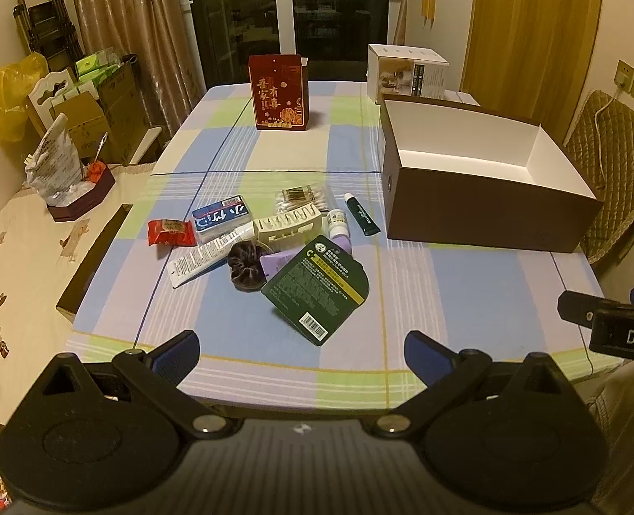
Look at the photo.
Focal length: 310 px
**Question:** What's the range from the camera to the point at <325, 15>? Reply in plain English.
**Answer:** The distance from the camera to the point at <325, 15> is 149.3 cm.

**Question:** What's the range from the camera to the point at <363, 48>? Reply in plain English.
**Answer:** The distance from the camera to the point at <363, 48> is 165.8 cm.

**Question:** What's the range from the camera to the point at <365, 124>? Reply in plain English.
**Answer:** The distance from the camera to the point at <365, 124> is 64.6 cm.

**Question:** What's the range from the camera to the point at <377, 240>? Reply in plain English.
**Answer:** The distance from the camera to the point at <377, 240> is 42.9 cm.

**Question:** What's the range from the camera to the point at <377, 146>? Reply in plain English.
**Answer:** The distance from the camera to the point at <377, 146> is 58.9 cm.

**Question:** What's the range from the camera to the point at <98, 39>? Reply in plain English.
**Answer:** The distance from the camera to the point at <98, 39> is 122.9 cm.

